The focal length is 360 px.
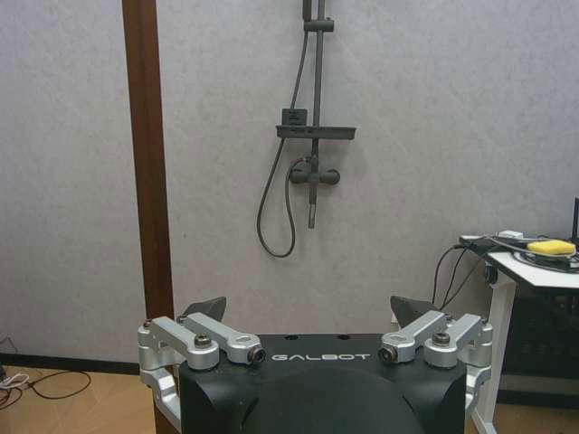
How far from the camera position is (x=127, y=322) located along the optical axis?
162.4 cm

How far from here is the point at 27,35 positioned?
1.40m

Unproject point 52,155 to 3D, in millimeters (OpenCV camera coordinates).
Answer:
(-1013, -280, 1492)

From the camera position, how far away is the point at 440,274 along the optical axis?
4.750 ft

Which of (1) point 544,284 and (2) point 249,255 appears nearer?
(1) point 544,284

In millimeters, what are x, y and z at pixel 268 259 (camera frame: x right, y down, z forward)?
(-97, 156, 1500)

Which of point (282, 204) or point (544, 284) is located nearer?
point (544, 284)

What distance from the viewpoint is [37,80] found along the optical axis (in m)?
1.43

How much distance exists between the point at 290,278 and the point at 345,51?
91.8 centimetres

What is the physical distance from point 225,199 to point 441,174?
856 mm

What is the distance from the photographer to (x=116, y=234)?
1.54 metres

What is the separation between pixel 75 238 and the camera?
156.0 centimetres

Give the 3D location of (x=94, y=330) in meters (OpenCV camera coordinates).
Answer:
(-0.919, 0.506, 1.648)

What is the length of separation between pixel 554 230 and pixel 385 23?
3.358 ft

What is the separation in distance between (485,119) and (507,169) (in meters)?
0.21

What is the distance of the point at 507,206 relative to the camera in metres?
1.38

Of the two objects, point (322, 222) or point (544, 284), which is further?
point (322, 222)

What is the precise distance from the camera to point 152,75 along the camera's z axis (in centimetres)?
58.6

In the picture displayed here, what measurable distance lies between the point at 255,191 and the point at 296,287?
0.44 metres

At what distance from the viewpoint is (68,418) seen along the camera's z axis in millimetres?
1403

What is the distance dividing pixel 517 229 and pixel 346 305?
2.445 ft
